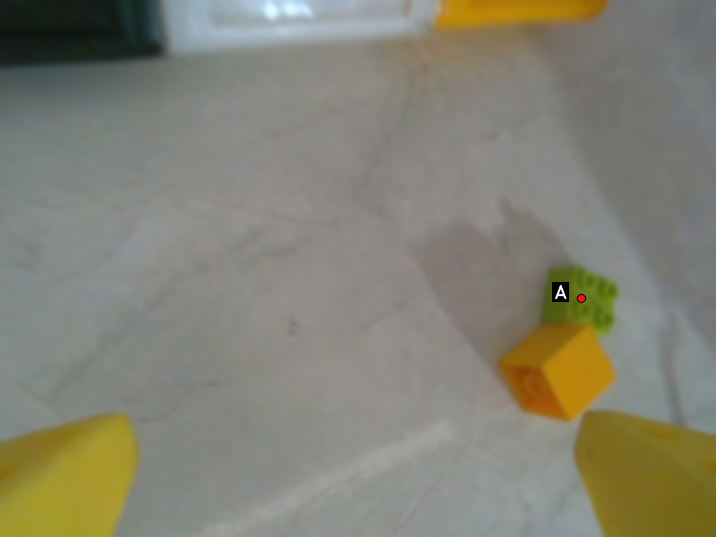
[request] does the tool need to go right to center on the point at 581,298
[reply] yes
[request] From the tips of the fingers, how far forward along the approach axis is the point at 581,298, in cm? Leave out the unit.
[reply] 13.5
